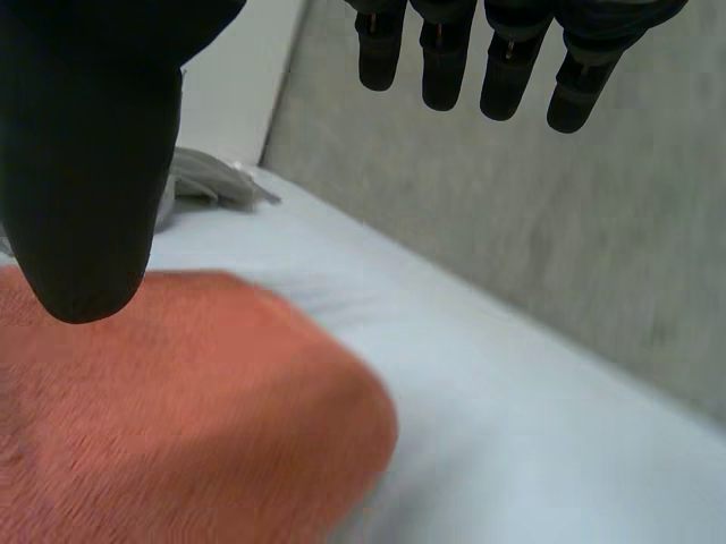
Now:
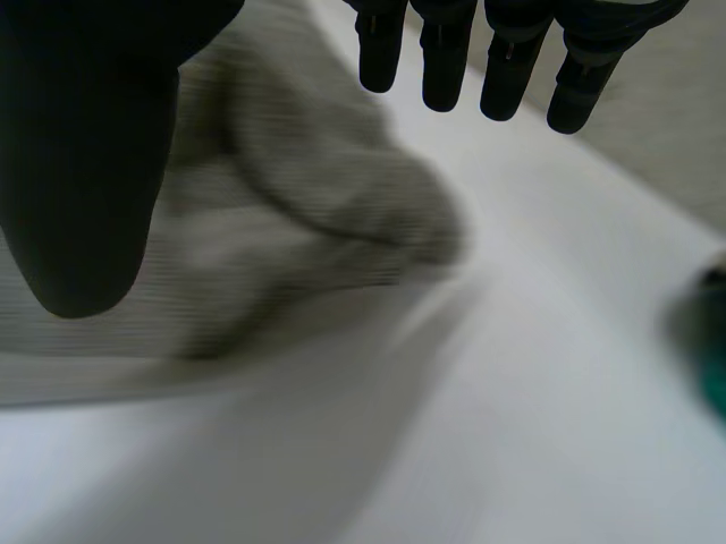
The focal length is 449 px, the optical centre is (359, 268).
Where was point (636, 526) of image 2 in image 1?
out of view
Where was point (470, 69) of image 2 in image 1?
[499, 307]
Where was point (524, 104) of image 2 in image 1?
[563, 343]
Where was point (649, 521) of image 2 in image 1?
out of view
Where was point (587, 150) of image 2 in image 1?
[645, 395]
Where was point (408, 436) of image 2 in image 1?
out of view
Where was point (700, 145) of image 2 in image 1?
out of view
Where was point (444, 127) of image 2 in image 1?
[494, 403]
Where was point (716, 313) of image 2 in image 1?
out of view
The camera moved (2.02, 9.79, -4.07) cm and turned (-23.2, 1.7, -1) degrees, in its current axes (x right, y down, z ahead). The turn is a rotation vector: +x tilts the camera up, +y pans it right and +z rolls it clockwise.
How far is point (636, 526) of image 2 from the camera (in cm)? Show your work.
In image 1: out of view, so can't triangulate
Depth ~ 20.2 cm
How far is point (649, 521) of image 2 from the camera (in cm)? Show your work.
In image 1: out of view, so can't triangulate
Depth ~ 20.6 cm
